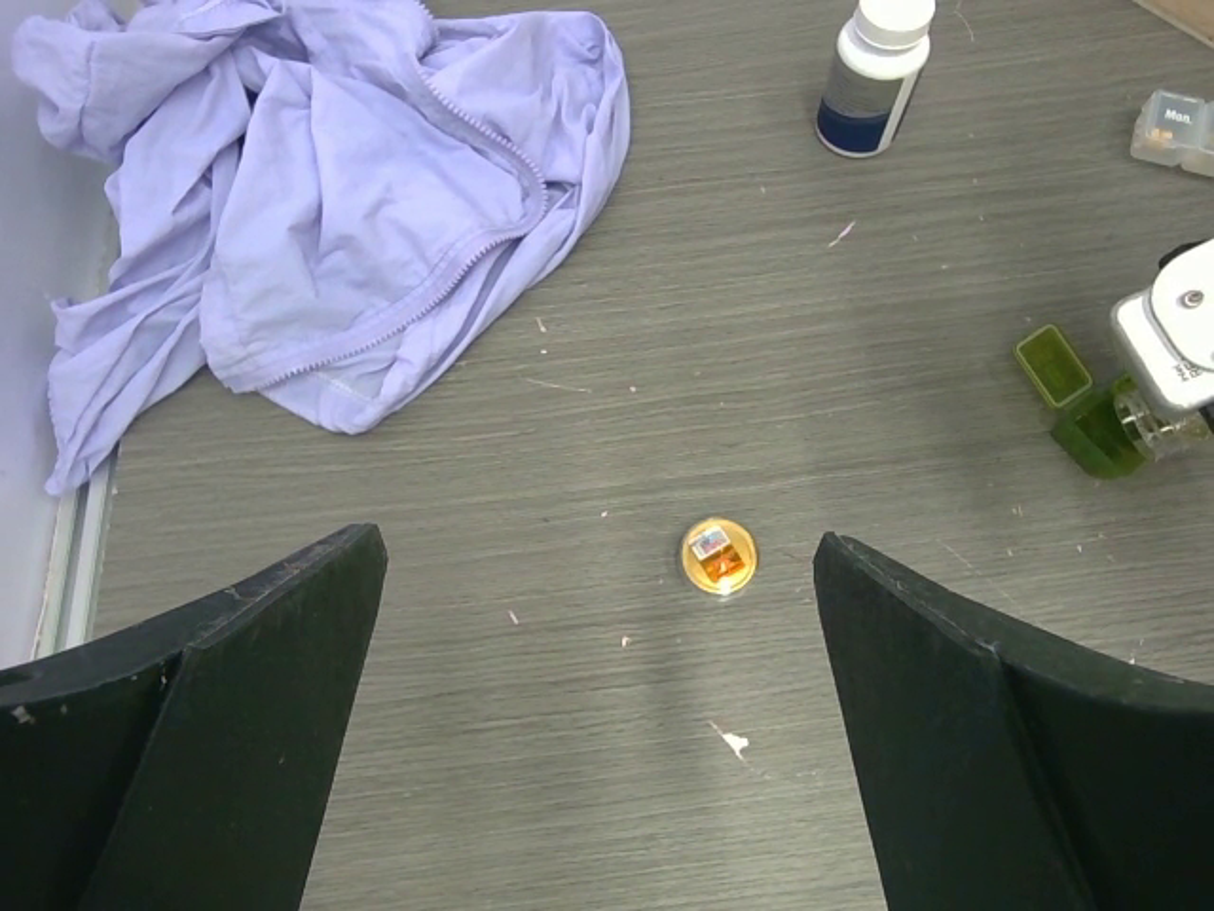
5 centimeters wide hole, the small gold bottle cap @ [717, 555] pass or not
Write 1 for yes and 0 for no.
1
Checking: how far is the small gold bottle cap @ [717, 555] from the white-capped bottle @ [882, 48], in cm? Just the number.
28.2
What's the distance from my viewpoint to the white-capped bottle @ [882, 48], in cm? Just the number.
39.0
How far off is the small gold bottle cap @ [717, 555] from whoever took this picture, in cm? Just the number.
35.9
